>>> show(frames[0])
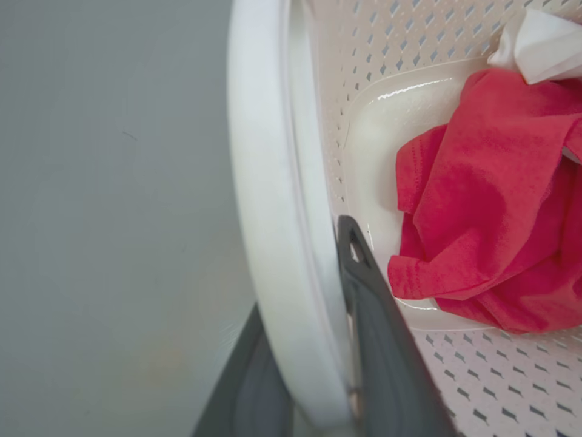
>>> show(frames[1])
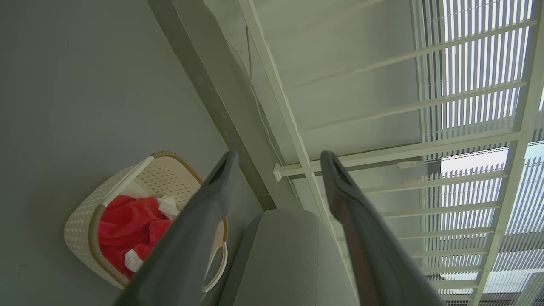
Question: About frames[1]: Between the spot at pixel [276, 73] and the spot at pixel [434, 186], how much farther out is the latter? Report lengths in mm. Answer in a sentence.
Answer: It's 162 millimeters deeper.

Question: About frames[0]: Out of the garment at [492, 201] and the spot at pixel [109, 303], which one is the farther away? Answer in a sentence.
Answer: The more distant is the spot at pixel [109, 303].

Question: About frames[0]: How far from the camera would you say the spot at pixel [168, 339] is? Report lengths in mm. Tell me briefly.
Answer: Depth: 258 millimeters.

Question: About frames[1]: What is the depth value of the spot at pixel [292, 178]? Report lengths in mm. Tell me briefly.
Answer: Estimated at 1254 millimeters.

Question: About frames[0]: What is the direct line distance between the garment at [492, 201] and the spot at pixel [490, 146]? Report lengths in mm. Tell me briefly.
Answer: Close to 28 millimeters.

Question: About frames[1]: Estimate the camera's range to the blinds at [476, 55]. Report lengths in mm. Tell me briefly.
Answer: 620 millimeters.

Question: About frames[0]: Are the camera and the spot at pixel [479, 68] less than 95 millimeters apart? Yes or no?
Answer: no

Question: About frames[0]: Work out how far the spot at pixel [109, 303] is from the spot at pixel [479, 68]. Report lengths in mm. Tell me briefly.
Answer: Just about 327 millimeters.

